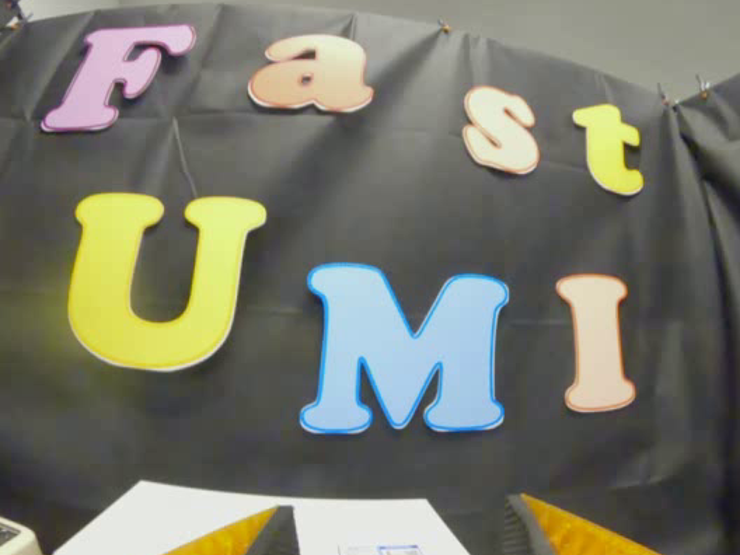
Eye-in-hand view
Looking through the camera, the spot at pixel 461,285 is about 774 mm away.
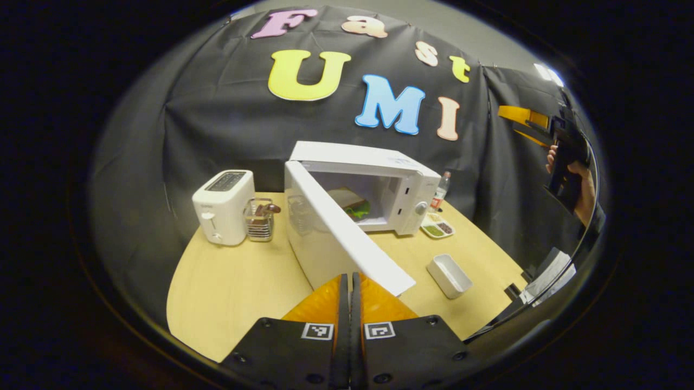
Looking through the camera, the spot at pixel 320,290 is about 109 mm away.
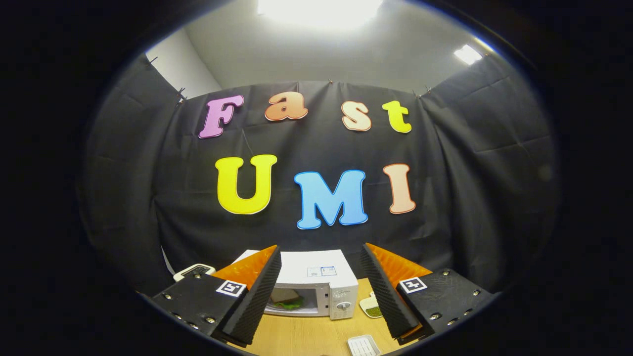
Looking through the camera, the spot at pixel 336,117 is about 775 mm away.
